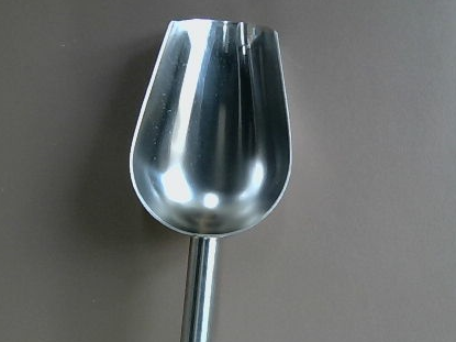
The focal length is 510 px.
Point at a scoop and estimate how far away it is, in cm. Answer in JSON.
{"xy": [211, 163], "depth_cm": 29.9}
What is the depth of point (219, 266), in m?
0.346
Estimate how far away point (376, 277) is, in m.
0.344
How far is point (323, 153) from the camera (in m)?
0.342
